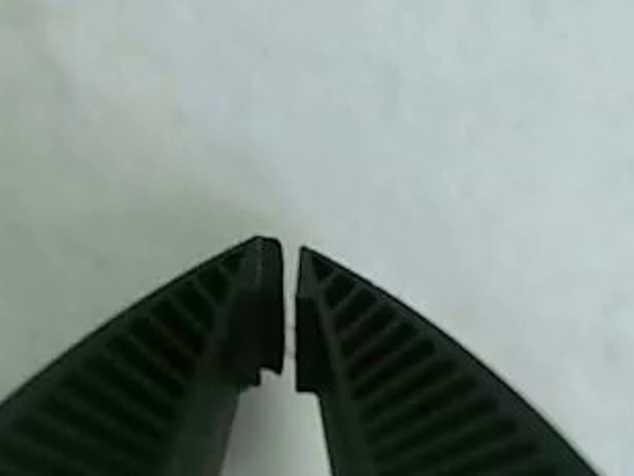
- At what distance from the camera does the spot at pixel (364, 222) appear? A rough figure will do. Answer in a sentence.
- From the viewpoint of this photo, the spot at pixel (364, 222) is 0.14 metres away.
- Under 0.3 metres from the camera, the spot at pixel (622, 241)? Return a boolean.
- true
